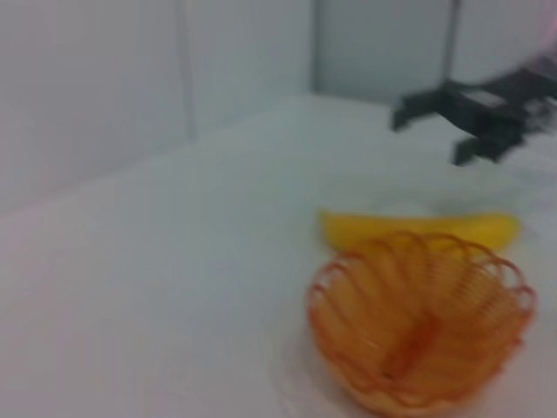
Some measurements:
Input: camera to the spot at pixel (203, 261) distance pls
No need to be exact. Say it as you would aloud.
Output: Forty-six centimetres.
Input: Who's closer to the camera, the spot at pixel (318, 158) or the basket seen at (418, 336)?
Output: The basket seen at (418, 336).
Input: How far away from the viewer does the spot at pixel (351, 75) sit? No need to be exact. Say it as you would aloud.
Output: Ninety-eight centimetres.
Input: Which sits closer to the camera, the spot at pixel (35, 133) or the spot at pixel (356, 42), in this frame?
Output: The spot at pixel (35, 133).
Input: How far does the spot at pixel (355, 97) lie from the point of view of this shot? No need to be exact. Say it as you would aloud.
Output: One hundred centimetres.
